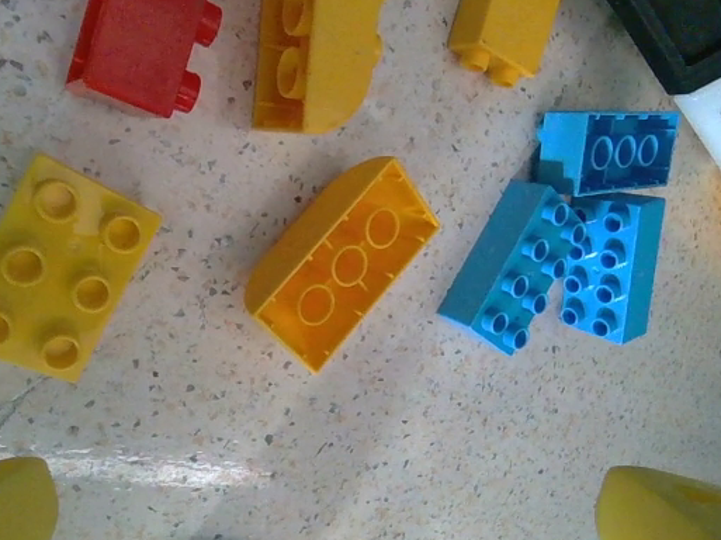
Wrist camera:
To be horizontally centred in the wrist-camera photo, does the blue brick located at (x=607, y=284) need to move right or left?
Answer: Left.
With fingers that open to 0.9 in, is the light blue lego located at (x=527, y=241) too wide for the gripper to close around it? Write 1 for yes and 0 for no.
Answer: 1
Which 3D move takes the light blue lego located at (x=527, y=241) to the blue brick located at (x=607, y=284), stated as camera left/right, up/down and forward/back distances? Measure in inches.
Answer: 1.8 in to the right / 0.6 in down / 1.2 in forward.
